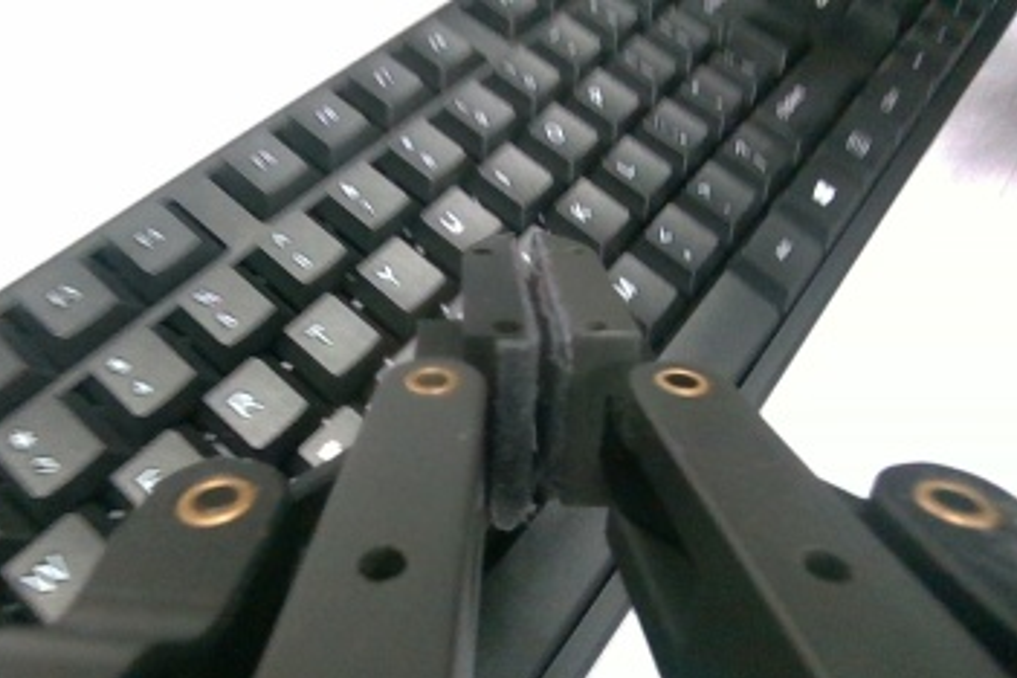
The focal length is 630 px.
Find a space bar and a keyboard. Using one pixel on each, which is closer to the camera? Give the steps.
Space bar: at (728, 328), depth ≈ 13.4 cm
Keyboard: at (705, 131), depth ≈ 15.7 cm
Compare the depths: 13.4 < 15.7
Closer: space bar
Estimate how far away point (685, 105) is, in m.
0.16
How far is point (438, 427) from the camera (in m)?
0.07
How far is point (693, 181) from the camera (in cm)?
15.0
